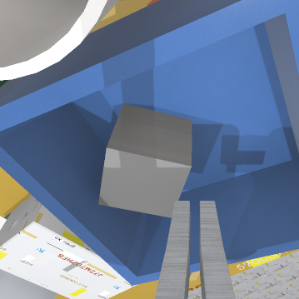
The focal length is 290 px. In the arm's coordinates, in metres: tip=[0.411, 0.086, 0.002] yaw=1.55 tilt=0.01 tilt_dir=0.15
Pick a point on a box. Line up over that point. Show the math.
Box: pixel (52, 256)
Where the gripper would land: (194, 143)
Error right in the picture ≈ -0.088 m
Error up in the picture ≈ -0.059 m
Picture right, in the arm's axes = (cos(yaw), sin(yaw)) = (cos(1.55), sin(1.55)) = (0.021, 1.000)
Picture up, in the arm's axes = (-sin(yaw), cos(yaw)) = (-1.000, 0.021)
Move = error right × picture right + error up × picture up = -0.088 × (0.021, 1.000) + (-0.059) × (-1.000, 0.021) = (0.057, -0.089) m
New position = tip + move = (0.411, 0.086) + (0.057, -0.089) = (0.468, -0.003) m
Length of the move = √(0.057² + (-0.089)²) = 0.106 m
Already lined up (within 0.02 m)? 0.106 ≥ 0.02, so no
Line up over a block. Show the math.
Block: pixel (147, 162)
Where the gripper would land: (194, 143)
Error right in the picture ≈ -0.021 m
Error up in the picture ≈ 0.020 m (measured parallel to the ground, though from here the point appears below the landing spot)
Picture right, in the arm's axes = (cos(yaw), sin(yaw)) = (cos(1.55), sin(1.55)) = (0.021, 1.000)
Picture up, in the arm's axes = (-sin(yaw), cos(yaw)) = (-1.000, 0.021)
Move = error right × picture right + error up × picture up = -0.021 × (0.021, 1.000) + 0.020 × (-1.000, 0.021) = (-0.020, -0.021) m
New position = tip + move = (0.411, 0.086) + (-0.020, -0.021) = (0.391, 0.065) m
Length of the move = √((-0.020)² + (-0.021)²) = 0.029 m
Already lined up (within 0.02 m)? 0.029 ≥ 0.02, so no
